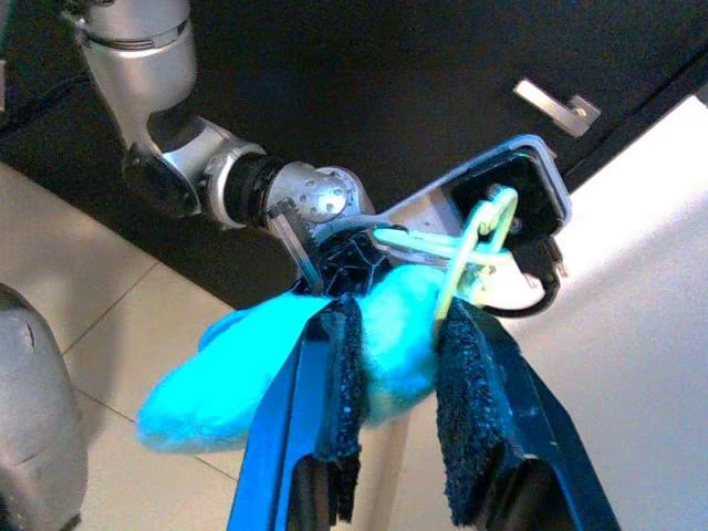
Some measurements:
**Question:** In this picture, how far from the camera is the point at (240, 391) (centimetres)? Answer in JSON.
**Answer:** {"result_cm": 10.9}

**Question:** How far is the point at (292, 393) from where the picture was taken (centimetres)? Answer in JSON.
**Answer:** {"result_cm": 7.8}

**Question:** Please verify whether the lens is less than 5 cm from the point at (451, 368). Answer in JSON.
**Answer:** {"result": false}

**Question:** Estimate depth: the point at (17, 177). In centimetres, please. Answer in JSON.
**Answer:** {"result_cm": 93.5}

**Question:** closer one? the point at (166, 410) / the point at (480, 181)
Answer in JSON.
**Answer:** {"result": "point at (166, 410)"}

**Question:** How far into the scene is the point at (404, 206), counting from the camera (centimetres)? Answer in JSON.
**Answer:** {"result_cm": 19.9}

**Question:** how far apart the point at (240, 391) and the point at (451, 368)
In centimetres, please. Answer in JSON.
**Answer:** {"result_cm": 5.3}

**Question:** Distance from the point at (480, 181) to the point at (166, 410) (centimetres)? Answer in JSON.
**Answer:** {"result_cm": 13.7}

